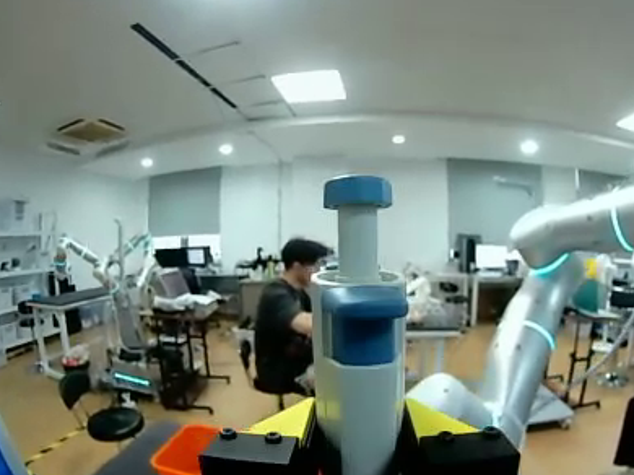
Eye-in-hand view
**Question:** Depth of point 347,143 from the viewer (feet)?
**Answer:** 15.2 ft.

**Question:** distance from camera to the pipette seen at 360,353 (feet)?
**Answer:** 0.3 ft.

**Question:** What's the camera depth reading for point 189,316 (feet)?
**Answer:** 7.1 ft.

